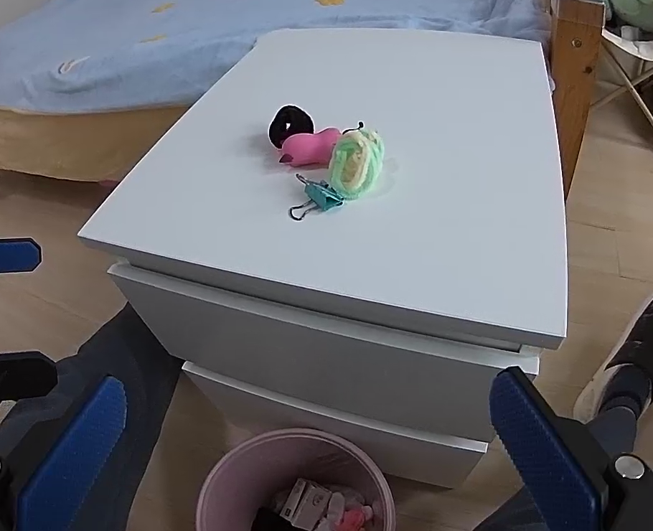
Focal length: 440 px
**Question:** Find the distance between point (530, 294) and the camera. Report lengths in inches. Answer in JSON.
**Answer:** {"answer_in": 8.8}

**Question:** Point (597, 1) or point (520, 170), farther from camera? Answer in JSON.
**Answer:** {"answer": "point (597, 1)"}

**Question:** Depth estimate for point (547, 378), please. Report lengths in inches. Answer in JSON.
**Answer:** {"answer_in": 26.6}

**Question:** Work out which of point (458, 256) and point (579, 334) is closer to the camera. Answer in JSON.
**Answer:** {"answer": "point (458, 256)"}

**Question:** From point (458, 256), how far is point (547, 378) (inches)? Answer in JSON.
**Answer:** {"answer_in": 22.0}

